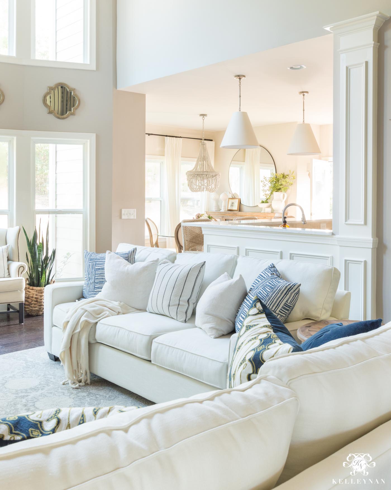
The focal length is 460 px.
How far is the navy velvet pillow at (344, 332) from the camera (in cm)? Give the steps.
Edge pixels: (301, 344), (381, 319)
True span ≈ 27.1 cm
Apparent span = √((381 − 301)² + (344 − 319)²) = 84 px
Depth = focal length × true span / apparent span = 460 × 27.1 / 84 = 148.4 cm
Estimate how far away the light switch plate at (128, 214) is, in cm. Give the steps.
Edge pixels: (121, 213), (136, 213)
True span ≈ 19.2 cm
Apparent span = 136 − 121 = 15 px
Depth = focal length × true span / apparent span = 460 × 19.2 / 15 = 588.8 cm
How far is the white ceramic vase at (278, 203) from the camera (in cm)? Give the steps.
Edge pixels: (280, 192), (276, 212)
True span ≈ 37.0 cm
Apparent span = √((280 − 276)² + (212 − 192)²) = 20 px
Depth = focal length × true span / apparent span = 460 × 37.0 / 20 = 851.0 cm
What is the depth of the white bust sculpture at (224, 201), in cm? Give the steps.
Edge pixels: (224, 191), (222, 211)
True span ≈ 38.6 cm
Apparent span = √((224 − 222)² + (211 − 191)²) = 20 px
Depth = focal length × true span / apparent span = 460 × 38.6 / 20 = 887.8 cm
